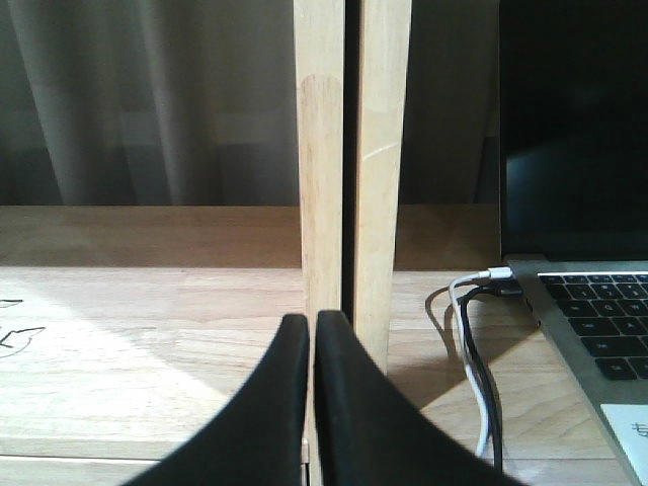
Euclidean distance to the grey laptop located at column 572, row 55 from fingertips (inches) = 15.2
